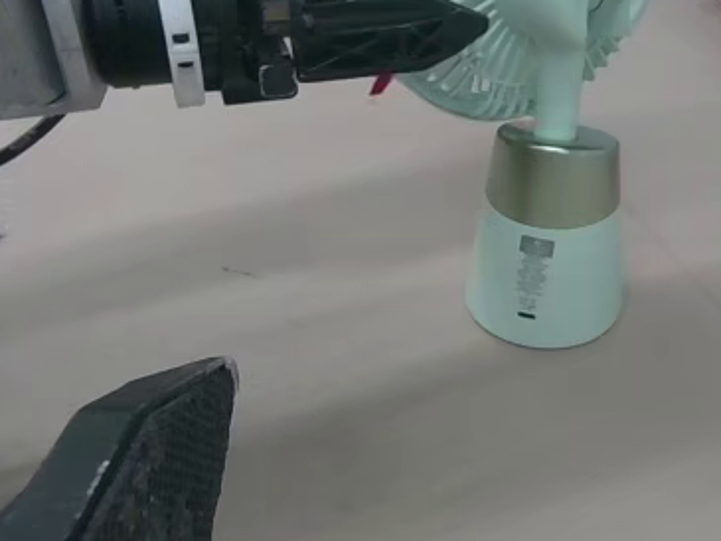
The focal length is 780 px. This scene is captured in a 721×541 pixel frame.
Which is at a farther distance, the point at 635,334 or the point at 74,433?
the point at 635,334

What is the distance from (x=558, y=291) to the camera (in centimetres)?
34.6

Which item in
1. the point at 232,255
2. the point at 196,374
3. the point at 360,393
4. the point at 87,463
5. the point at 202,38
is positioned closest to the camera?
the point at 87,463

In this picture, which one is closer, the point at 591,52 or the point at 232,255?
the point at 591,52

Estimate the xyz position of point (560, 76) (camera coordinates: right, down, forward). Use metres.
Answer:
(0.081, -0.078, 0.311)

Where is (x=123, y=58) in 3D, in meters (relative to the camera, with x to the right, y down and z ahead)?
(-0.079, -0.071, 0.274)

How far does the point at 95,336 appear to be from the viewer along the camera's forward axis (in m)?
0.398

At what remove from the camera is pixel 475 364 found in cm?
35.9

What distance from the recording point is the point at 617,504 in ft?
0.948

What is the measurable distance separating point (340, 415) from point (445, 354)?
2.38 inches

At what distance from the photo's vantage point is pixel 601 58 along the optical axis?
0.311m

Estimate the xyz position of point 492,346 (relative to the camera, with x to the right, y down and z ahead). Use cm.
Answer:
(6.4, 3.7, 36.8)

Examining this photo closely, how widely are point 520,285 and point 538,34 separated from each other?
0.111 metres

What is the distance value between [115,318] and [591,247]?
0.239 m

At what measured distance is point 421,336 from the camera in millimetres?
377

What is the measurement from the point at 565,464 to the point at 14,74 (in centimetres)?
24.5

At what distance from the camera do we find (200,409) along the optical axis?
90mm

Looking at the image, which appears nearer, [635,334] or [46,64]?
[46,64]

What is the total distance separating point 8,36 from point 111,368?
0.170 meters

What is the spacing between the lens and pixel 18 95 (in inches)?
10.71

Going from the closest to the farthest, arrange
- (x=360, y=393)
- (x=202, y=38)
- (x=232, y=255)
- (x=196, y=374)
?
(x=196, y=374) → (x=202, y=38) → (x=360, y=393) → (x=232, y=255)

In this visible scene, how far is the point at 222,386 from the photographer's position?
99 millimetres

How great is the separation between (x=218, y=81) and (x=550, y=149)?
13.6cm
